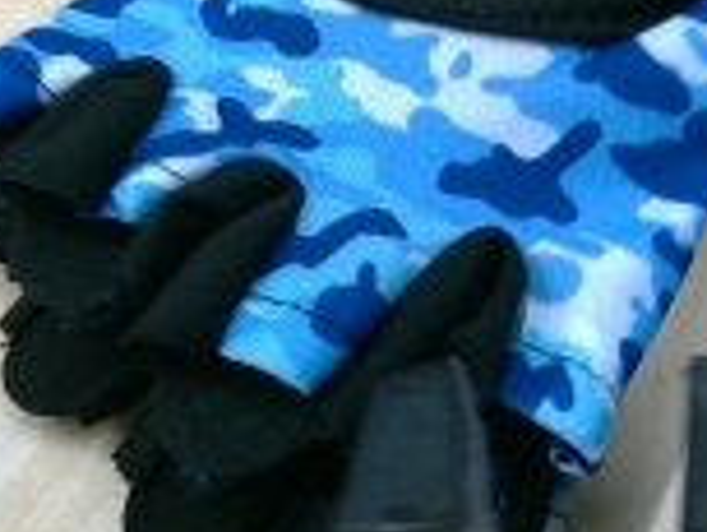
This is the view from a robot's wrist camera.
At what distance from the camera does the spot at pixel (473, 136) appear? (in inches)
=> The depth of the spot at pixel (473, 136) is 4.9in.
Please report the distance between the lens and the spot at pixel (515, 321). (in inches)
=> The camera sees the spot at pixel (515, 321) at a depth of 4.1in.
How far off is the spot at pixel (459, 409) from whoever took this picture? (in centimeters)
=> Relative to the camera, the spot at pixel (459, 409) sits at a depth of 8.5cm.
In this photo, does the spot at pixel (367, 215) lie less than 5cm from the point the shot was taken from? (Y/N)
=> N.
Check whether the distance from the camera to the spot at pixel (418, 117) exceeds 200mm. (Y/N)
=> N.
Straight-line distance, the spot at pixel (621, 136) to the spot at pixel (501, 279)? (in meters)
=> The 3D distance between the spot at pixel (621, 136) and the spot at pixel (501, 279) comes to 0.029m.
